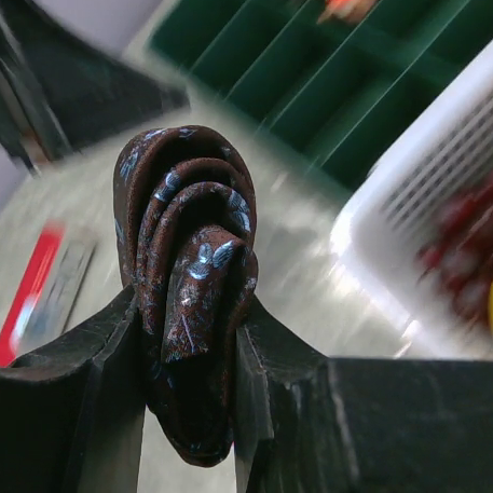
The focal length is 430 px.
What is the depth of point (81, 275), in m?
0.495
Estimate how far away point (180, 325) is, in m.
0.093
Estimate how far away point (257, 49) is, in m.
0.446
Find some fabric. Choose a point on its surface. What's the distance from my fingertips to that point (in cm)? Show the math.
Where the fingertips would meet: pixel (190, 284), depth ≈ 14.9 cm
Fabric: pixel (183, 193), depth ≈ 10.2 cm
Forward = object depth - fingertip depth = 10.2 - 14.9 = -4.7 cm
Right of the fingertips ≈ 0.0 cm
Down from the fingertips ≈ -2.8 cm
Distance = sqrt(forward^2 + right^2 + down^2) = sqrt((-4.7)^2 + 0.0^2 + (-2.8)^2) = 5.5 cm
